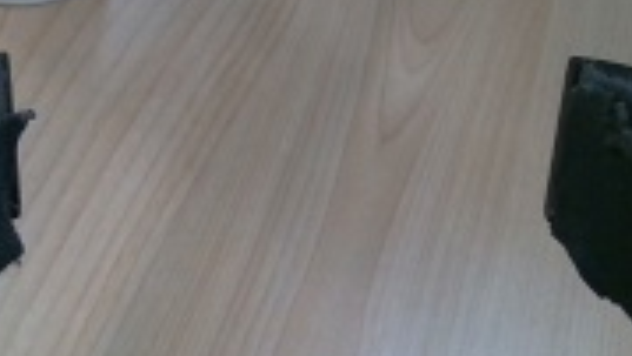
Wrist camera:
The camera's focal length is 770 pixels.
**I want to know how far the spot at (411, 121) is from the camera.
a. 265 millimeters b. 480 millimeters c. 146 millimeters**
a.

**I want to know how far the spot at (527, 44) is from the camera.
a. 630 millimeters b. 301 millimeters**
b.

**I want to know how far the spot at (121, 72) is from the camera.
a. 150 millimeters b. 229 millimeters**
b.

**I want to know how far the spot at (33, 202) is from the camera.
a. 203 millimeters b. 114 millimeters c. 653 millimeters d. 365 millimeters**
a.

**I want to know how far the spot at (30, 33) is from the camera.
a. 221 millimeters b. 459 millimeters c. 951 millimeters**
a.

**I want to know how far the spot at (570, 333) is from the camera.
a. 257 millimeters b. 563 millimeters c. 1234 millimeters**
a.

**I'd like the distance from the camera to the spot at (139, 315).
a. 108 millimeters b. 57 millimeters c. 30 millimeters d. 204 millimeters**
d.

